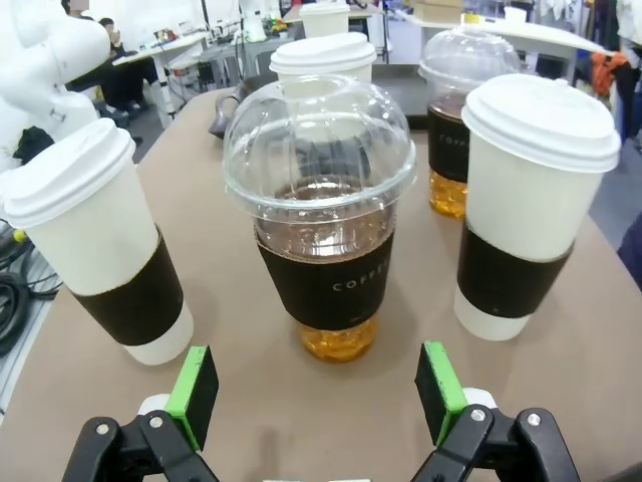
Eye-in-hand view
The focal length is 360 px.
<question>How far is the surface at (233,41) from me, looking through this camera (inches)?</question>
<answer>Roughly 78.3in.</answer>
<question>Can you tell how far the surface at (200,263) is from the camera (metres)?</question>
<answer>0.335m, roughly.</answer>
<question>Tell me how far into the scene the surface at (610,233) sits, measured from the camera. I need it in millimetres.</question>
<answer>1487mm from the camera.</answer>
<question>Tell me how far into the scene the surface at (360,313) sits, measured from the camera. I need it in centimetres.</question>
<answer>About 20.0cm.</answer>
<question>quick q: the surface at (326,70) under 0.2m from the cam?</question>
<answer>No</answer>
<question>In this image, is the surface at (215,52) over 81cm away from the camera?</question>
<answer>Yes</answer>
